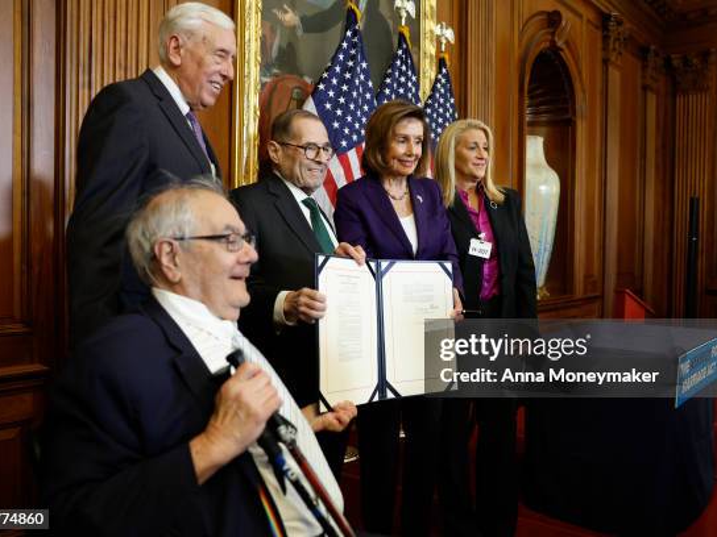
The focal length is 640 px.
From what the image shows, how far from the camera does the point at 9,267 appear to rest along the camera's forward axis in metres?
2.42

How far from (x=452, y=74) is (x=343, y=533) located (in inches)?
173

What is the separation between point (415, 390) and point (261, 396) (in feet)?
3.32

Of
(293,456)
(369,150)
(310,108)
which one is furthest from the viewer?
(310,108)

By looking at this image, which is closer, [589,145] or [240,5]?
[240,5]

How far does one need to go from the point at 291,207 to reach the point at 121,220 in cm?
73

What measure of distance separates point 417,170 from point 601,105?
5.69m

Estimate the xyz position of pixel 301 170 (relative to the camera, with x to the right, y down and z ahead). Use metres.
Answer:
(-0.21, -0.35, 2.28)

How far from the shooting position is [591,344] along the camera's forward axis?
9.32 ft

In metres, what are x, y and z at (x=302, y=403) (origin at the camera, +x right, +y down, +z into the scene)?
(-0.19, 0.46, 2.19)

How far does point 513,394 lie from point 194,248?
175 centimetres

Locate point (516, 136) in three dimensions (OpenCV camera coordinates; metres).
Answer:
(1.43, -1.20, 5.80)

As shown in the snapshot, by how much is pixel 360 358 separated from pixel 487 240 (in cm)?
114

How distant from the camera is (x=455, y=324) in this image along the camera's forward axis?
7.99 feet

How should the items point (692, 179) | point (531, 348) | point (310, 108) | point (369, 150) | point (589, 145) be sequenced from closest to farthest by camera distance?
1. point (369, 150)
2. point (531, 348)
3. point (310, 108)
4. point (589, 145)
5. point (692, 179)

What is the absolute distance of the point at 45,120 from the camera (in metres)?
2.51

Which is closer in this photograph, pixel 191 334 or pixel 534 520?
pixel 191 334

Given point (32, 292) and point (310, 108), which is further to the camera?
point (310, 108)

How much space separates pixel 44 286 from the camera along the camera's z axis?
2.53m

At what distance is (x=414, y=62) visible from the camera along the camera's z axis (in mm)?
4559

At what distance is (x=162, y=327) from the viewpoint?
1.25 metres

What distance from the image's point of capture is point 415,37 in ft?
15.0

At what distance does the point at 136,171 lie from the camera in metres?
1.73
